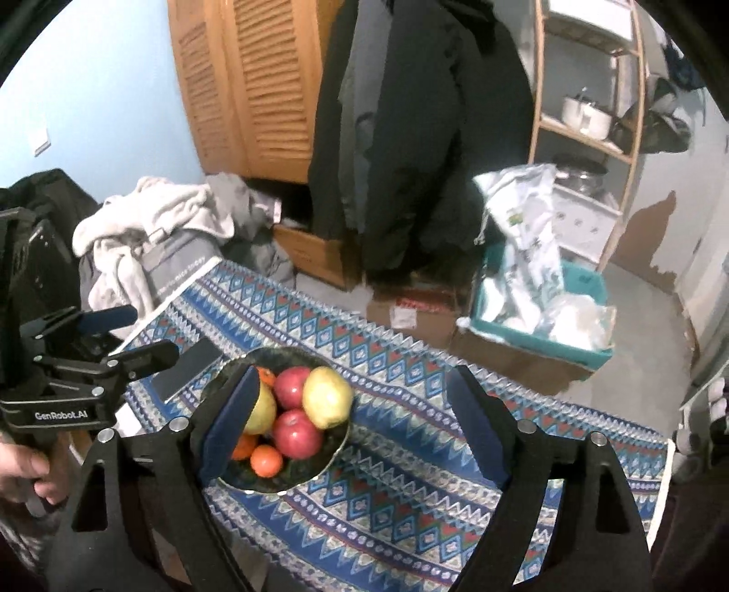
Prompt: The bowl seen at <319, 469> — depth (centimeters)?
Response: About 30.2 cm.

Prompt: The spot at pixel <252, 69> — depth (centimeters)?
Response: About 59.8 cm.

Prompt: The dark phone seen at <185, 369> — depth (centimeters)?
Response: About 45.8 cm.

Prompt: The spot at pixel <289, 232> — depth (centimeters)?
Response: About 102.3 cm.

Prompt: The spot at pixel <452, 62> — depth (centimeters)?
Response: About 38.5 cm.

